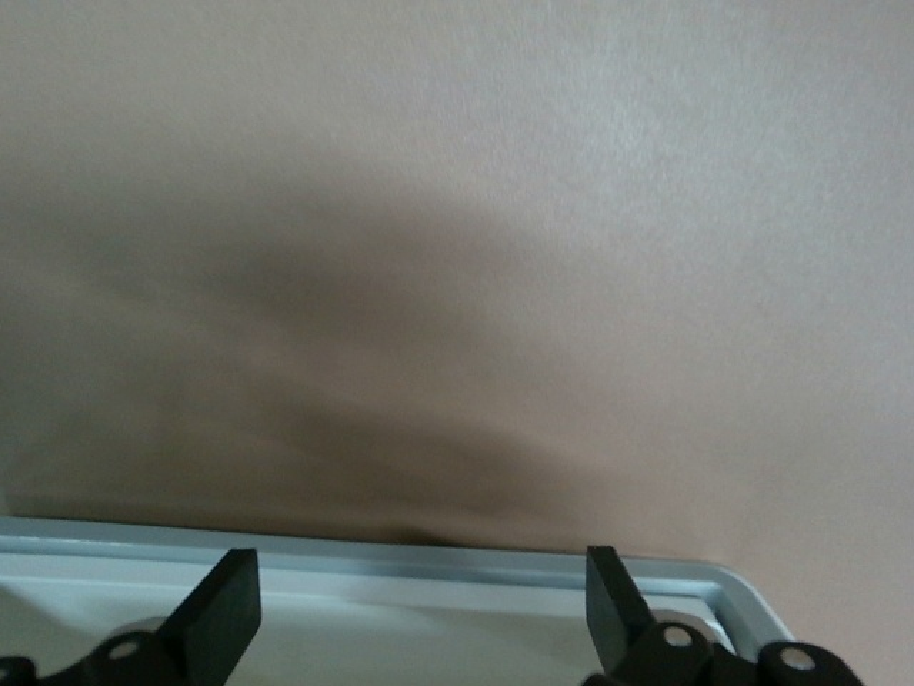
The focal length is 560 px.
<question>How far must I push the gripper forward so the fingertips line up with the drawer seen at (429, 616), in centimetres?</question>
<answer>1.1 centimetres</answer>
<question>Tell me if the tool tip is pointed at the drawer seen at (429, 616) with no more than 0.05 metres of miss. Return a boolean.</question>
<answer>true</answer>
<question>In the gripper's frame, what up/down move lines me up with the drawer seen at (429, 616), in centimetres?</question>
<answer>down 2.5 centimetres</answer>
